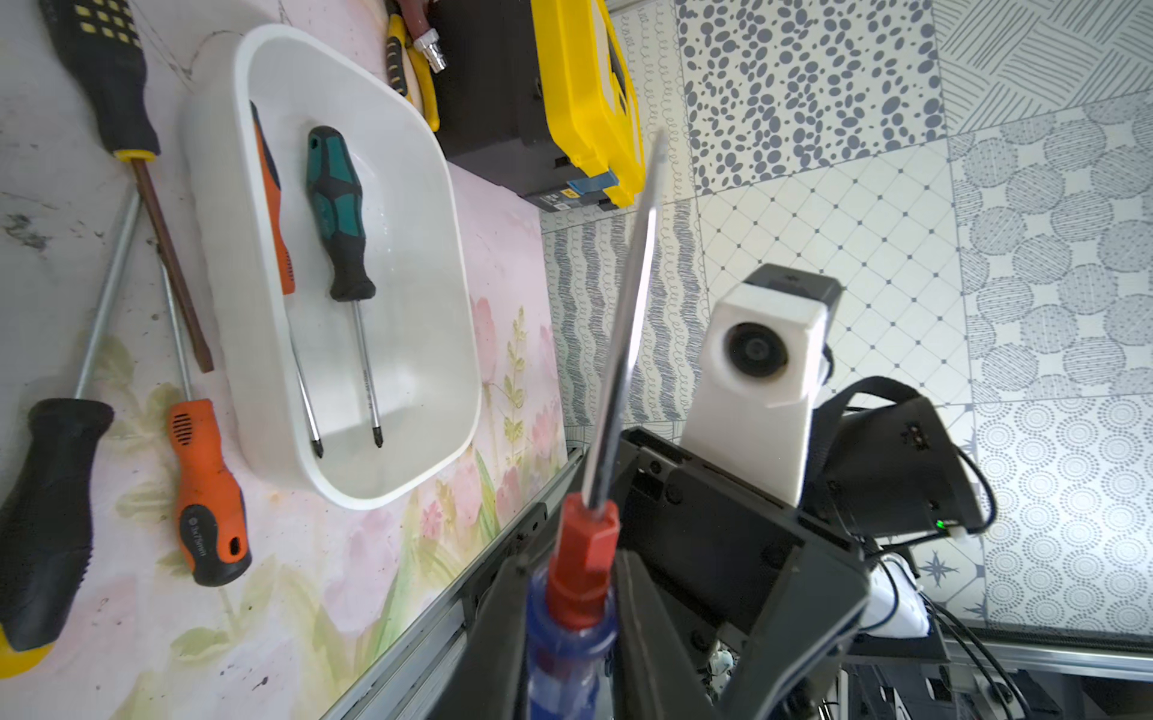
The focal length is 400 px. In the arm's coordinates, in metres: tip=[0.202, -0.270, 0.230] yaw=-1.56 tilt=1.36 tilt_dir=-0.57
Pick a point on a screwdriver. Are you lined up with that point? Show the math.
Screwdriver: at (334, 183)
Spot straight below the gripper: (75, 580)
Offset right in the picture ~ 0.017 m
Offset up in the picture ~ 0.214 m
Picture right, in the arm's axes = (cos(yaw), sin(yaw)) = (cos(-1.56), sin(-1.56)) = (0.011, -1.000)
Picture up, in the arm's axes = (-sin(yaw), cos(yaw)) = (1.000, 0.011)
Move = offset right * picture right + offset up * picture up = 0.017 * (0.011, -1.000) + 0.214 * (1.000, 0.011) = (0.214, -0.015) m
New position = tip + move = (0.202, -0.270) + (0.214, -0.015) = (0.416, -0.285) m
Length of the move = sqrt(0.214**2 + (-0.015)**2) = 0.215 m
Lined up (within 0.02 m)? 0.215 >= 0.02, so no
